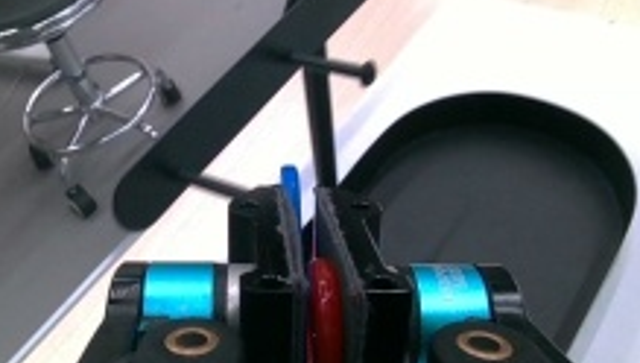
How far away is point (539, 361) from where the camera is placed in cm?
7.1

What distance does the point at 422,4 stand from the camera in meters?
0.59

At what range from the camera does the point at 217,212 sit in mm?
458

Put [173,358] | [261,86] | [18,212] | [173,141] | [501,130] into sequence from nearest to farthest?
[173,358] → [173,141] → [261,86] → [501,130] → [18,212]

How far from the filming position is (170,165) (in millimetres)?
215

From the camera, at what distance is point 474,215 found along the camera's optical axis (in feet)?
1.36

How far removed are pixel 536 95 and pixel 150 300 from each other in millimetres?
440

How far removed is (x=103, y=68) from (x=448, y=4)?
128.7 centimetres

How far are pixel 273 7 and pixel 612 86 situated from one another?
140.3cm

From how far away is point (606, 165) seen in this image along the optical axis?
0.42 metres

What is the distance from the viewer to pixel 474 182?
0.43 m

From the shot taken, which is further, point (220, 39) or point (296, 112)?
point (220, 39)

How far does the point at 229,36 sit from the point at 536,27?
1287 millimetres

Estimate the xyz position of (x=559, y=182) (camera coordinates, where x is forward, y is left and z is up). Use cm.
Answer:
(42.2, -14.8, -0.2)

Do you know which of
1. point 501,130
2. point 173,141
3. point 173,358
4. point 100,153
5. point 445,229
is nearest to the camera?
point 173,358

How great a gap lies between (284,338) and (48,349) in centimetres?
38.0

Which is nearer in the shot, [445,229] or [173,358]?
[173,358]

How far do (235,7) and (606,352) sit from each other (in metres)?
1.61

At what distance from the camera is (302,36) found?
25.7cm

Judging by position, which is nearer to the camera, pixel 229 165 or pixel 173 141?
pixel 173 141

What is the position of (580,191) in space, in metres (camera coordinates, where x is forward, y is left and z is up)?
(0.415, -0.158, -0.007)

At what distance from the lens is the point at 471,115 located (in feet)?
1.50

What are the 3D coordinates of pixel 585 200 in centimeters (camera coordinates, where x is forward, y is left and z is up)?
(41.0, -16.0, -1.2)
